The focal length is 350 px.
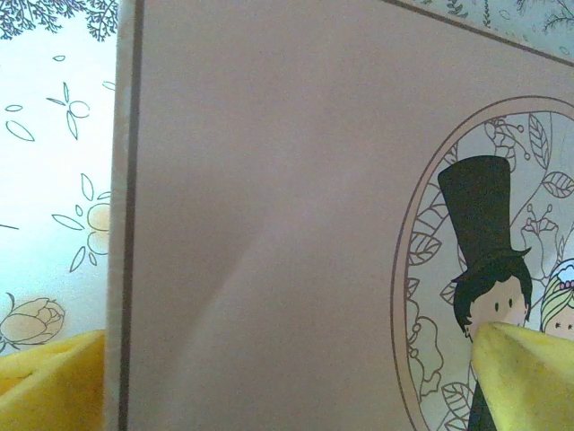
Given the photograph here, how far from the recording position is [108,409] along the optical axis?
0.080m

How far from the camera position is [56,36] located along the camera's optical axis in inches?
5.07

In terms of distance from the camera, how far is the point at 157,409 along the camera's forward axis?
8.1 centimetres

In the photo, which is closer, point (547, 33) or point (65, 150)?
point (65, 150)

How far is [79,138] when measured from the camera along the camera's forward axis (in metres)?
0.131

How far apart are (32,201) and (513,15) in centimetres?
29.5

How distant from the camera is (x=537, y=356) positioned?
0.074 m

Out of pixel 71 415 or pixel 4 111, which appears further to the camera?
pixel 4 111

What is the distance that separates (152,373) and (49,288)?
0.073 m

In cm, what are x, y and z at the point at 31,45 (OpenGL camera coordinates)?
(-9.4, 6.2, -12.6)

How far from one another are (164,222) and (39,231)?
7.6 centimetres

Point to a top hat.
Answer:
(490,251)

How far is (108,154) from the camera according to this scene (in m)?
0.135

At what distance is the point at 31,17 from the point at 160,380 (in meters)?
0.135

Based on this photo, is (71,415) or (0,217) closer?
(71,415)

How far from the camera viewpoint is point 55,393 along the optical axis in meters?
0.069

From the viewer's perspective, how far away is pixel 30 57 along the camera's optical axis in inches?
4.94

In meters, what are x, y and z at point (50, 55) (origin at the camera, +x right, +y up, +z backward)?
(-0.089, 0.059, -0.128)
